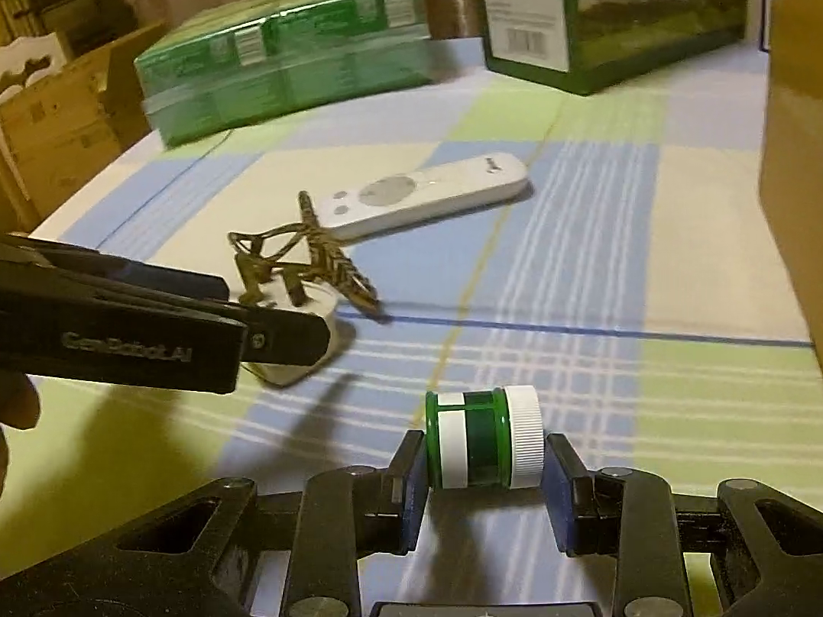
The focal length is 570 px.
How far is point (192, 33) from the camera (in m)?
0.426
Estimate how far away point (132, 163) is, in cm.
45.7
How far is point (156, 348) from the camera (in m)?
0.122
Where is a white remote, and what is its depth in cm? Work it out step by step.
Location: (429, 193)
Edges: (319, 221), (526, 169)
Span in pixels = √((526 − 319)² + (221 − 169)²) = 213 px
Actual span ≈ 11.4 cm
Distance = focal length × actual span ÷ span in pixels = 570 × 11.4 ÷ 213 = 30.5 cm
